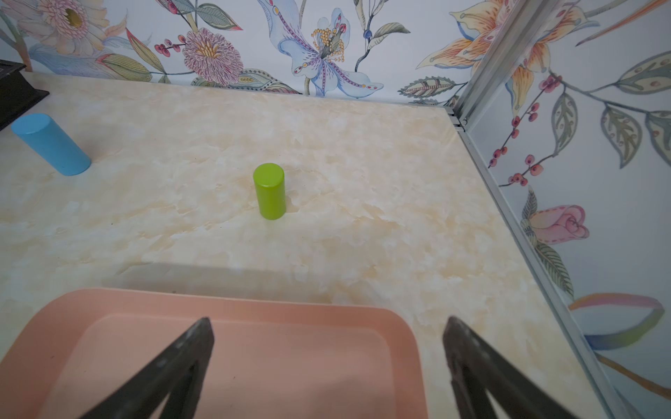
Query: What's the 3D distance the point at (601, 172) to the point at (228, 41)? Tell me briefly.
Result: It comes to 520 mm.
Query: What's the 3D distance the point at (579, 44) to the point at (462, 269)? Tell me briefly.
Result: It comes to 305 mm.
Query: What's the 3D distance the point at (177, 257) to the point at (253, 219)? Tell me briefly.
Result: It comes to 79 mm.
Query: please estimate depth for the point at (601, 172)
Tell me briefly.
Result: About 269 mm.
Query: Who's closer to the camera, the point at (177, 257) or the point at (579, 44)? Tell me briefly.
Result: That's the point at (177, 257).
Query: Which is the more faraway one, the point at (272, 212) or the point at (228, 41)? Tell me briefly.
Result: That would be the point at (228, 41).
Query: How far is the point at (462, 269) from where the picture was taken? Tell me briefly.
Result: 261 mm, roughly.
